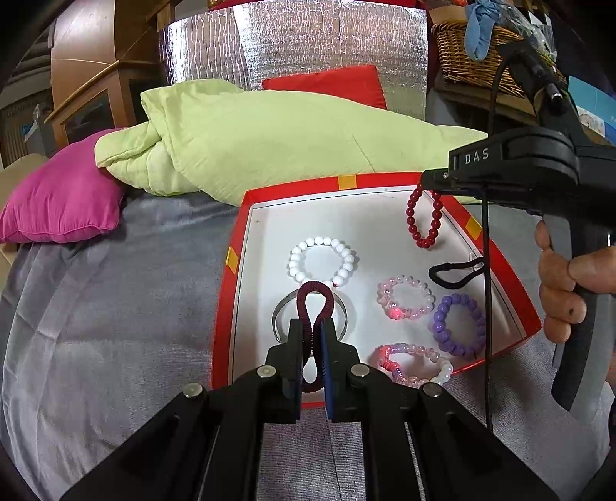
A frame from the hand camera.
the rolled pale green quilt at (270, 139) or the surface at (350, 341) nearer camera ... surface at (350, 341)
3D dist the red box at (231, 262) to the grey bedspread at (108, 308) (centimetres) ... 18.5
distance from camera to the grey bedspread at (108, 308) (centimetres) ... 21.4
